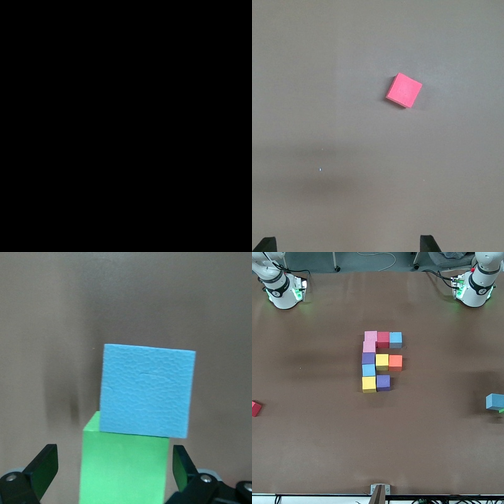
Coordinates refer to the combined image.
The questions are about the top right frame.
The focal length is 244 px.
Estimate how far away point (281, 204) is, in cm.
66.5
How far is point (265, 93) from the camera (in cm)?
61.4
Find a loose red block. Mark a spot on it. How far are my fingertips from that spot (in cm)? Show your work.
Where the fingertips would meet: at (348, 240), depth: about 16.4 cm
Loose red block: at (404, 90), depth: about 55.4 cm
Ahead = object depth - fingertip depth = 55.4 - 16.4 = 39.0 cm
Right of the fingertips: about 10.1 cm
Down from the fingertips: about -20.0 cm
Total distance = sqrt(ahead^2 + right^2 + down^2) = sqrt(39.0^2 + 10.1^2 + (-20.0)^2) = 45.0 cm
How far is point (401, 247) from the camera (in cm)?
68.4
